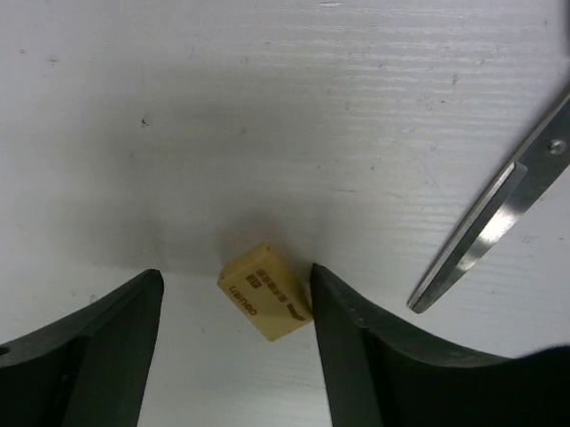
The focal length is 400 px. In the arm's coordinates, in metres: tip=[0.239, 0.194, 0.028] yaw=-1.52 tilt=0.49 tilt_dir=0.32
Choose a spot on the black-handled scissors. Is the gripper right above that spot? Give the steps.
Black-handled scissors: at (490, 227)
Where the gripper would land: (236, 276)
Error right in the image: about 0.087 m
Error up in the image: about 0.022 m
Image right, in the arm's axes = (cos(yaw), sin(yaw)) = (cos(-1.52), sin(-1.52)) = (0.051, -0.999)
Image up, in the arm's axes = (-sin(yaw), cos(yaw)) = (0.999, 0.051)
Move = error right * image right + error up * image up = 0.087 * (0.051, -0.999) + 0.022 * (0.999, 0.051) = (0.026, -0.086) m
Goal = tip + move = (0.239, 0.194) + (0.026, -0.086) = (0.265, 0.108) m
Distance to move = sqrt(0.026^2 + (-0.086)^2) = 0.090 m
Lined up (within 0.02 m)? 0.090 >= 0.02, so no
